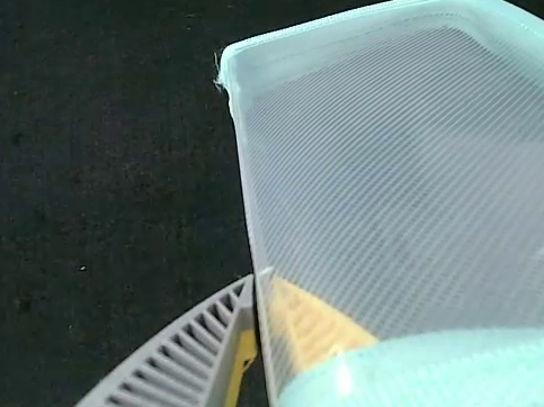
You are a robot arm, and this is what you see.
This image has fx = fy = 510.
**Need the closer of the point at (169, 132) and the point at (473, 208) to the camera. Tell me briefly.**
the point at (473, 208)

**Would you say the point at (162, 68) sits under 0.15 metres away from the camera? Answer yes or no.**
no

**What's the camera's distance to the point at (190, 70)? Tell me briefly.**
Looks like 0.23 metres.

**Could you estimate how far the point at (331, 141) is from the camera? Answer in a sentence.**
It's about 0.19 metres away.

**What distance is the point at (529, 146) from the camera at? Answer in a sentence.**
I'd say 0.18 metres.

